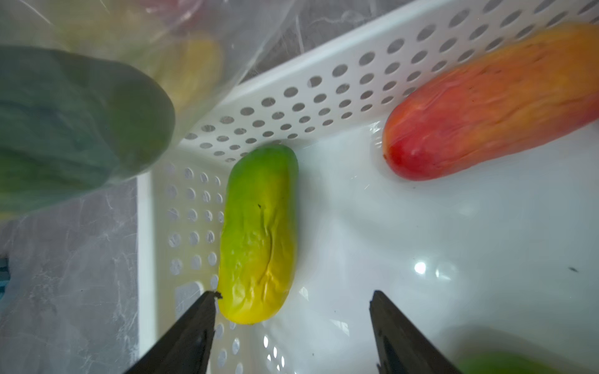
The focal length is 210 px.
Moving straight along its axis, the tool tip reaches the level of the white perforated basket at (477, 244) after 4.6 centimetres.
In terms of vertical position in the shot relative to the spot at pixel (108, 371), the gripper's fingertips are further up.
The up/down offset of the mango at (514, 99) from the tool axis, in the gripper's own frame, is 7.6 centimetres up.
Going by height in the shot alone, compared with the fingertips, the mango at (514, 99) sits higher.
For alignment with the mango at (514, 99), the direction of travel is right.
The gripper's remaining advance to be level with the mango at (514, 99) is 5.1 centimetres.
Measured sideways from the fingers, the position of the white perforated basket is 12.2 centimetres right.
